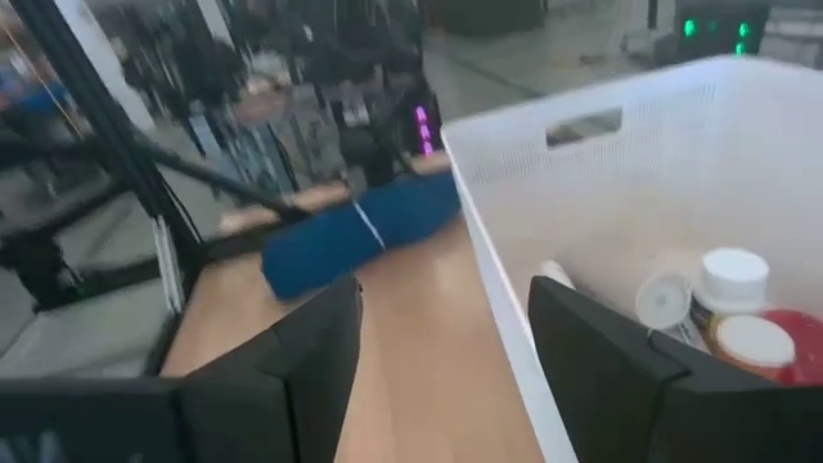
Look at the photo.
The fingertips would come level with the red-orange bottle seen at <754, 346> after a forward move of 16.8 centimetres.
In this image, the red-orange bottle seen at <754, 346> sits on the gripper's right.
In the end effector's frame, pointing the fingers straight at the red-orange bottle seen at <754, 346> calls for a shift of 25.5 centimetres to the right and 13.9 centimetres down.
